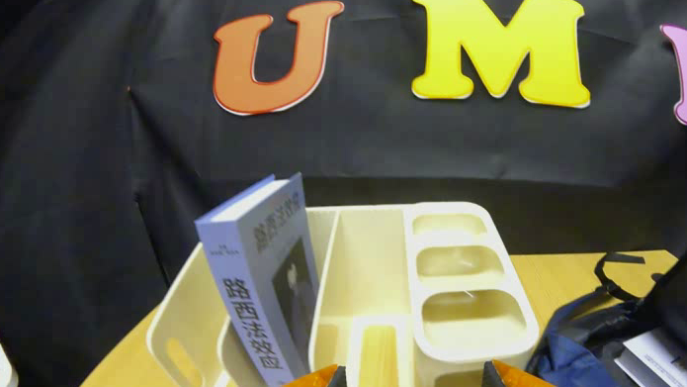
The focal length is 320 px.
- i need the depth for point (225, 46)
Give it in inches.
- Roughly 23.3 in from the viewpoint.
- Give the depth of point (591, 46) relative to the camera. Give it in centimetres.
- I'd estimate 41.1 cm.
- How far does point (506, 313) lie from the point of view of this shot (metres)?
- Approximately 0.208 m.
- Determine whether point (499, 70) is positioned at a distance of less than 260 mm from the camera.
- No
